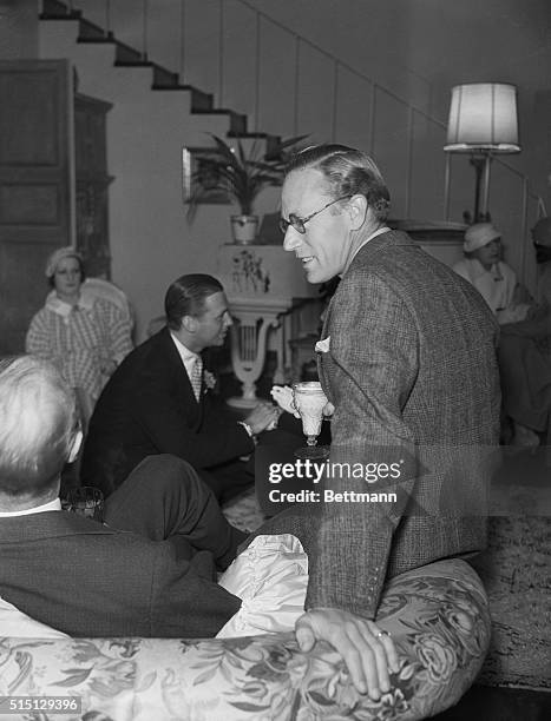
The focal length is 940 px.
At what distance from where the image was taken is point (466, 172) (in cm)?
746

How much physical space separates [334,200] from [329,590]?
2.19 feet

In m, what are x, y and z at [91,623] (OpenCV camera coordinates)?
(-0.28, 0.39, 1.41)

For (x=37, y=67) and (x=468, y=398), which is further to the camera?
(x=37, y=67)

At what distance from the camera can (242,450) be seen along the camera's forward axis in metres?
3.30

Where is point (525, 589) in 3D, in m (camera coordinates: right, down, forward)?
(0.82, 0.75, 3.08)

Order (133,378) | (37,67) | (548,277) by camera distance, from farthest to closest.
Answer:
1. (37,67)
2. (548,277)
3. (133,378)

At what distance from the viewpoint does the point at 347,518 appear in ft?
4.29

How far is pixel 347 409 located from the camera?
4.52ft

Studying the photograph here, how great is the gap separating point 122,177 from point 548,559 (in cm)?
532

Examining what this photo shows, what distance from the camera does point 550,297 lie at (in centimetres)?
450

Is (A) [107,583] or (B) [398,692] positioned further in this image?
(A) [107,583]

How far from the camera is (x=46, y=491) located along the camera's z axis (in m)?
1.40

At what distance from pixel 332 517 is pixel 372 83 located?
22.1 ft

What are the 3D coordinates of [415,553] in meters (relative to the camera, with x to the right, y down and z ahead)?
(0.23, 0.32, 1.54)

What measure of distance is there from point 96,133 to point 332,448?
253 inches

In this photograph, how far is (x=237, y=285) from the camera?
6230mm

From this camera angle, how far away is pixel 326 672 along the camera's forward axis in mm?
1131

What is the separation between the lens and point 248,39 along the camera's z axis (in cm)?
783

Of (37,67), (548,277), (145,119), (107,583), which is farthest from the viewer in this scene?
(145,119)

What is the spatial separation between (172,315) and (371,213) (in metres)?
1.91

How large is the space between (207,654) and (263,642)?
0.24 ft

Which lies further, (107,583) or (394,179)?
(394,179)
